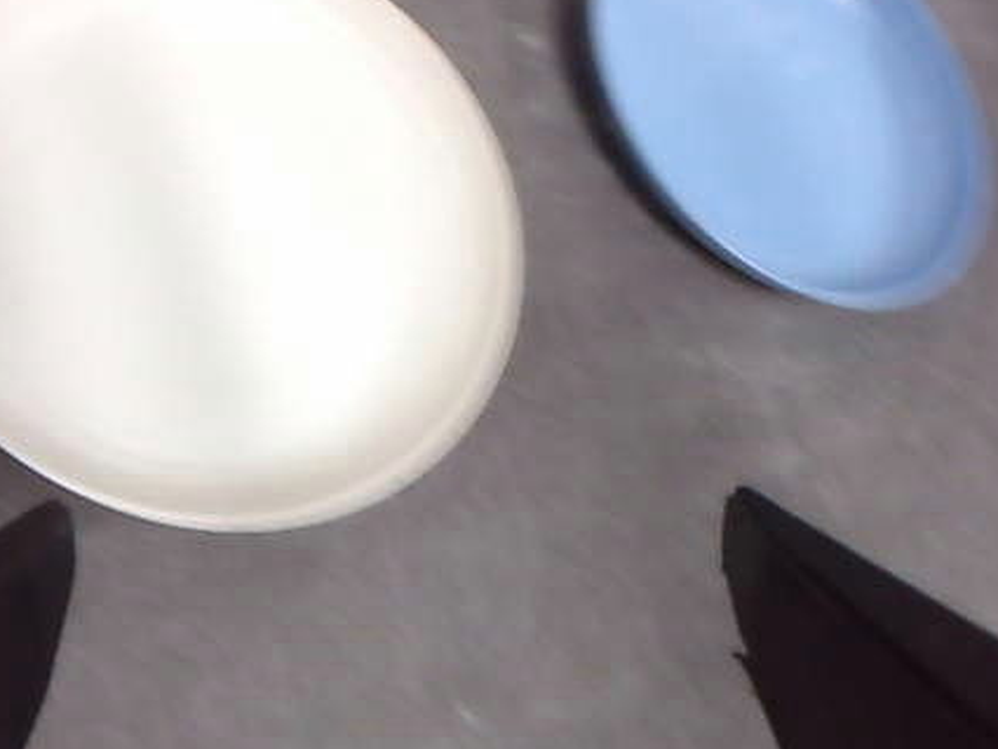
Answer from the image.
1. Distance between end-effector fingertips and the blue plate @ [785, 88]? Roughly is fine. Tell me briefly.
Roughly 16 in.
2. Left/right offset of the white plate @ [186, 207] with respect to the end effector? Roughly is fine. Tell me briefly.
3 in to the left, more or less.
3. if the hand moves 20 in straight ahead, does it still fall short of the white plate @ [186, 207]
No
